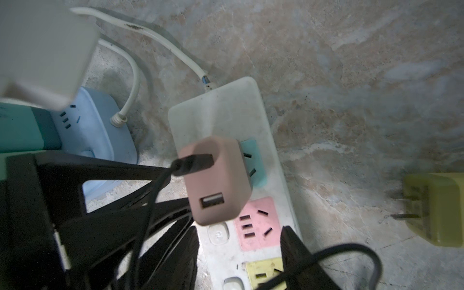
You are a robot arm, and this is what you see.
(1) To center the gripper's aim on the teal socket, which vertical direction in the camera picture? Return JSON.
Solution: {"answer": "up"}
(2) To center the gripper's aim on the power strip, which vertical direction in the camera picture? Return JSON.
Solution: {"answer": "up"}
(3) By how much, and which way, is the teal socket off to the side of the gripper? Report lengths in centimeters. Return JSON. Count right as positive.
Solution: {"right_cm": 1.3}
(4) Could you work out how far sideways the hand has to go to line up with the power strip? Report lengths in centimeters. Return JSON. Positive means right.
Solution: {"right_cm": -0.8}
